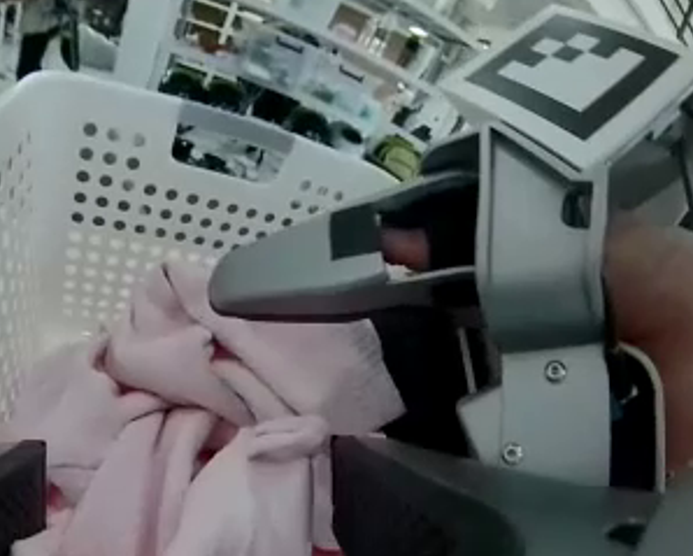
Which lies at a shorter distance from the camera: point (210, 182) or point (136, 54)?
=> Point (210, 182).
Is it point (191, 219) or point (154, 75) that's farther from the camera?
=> Point (154, 75).
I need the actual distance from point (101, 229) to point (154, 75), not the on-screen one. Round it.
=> About 217 centimeters.
